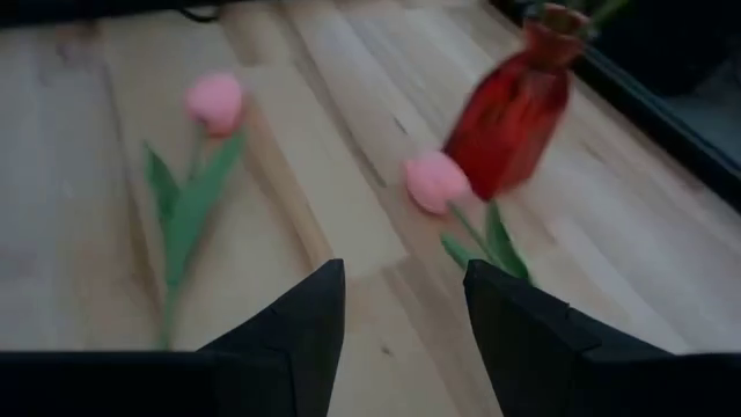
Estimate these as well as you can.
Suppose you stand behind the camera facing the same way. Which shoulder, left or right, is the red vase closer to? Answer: Right
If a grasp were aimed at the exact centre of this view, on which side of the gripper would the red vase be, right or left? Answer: Right
